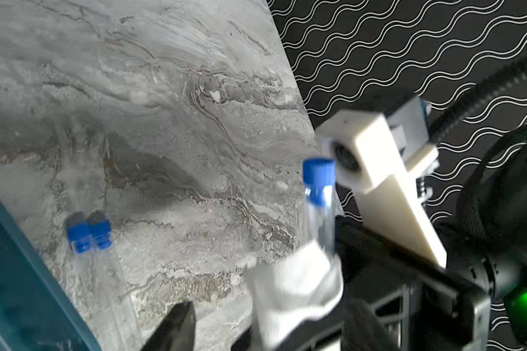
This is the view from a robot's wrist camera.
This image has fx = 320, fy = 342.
Q: If you swept your eyes down from the top edge of the picture, which of the crumpled white tissue at (293, 295) or the held tube at (319, 203) would you come to first?
A: The held tube
Q: In OpenGL-style texture coordinates with v = 0 at the bottom of the image, which has the smaller v, the held tube at (319, 203) or the crumpled white tissue at (293, 295)?
A: The crumpled white tissue
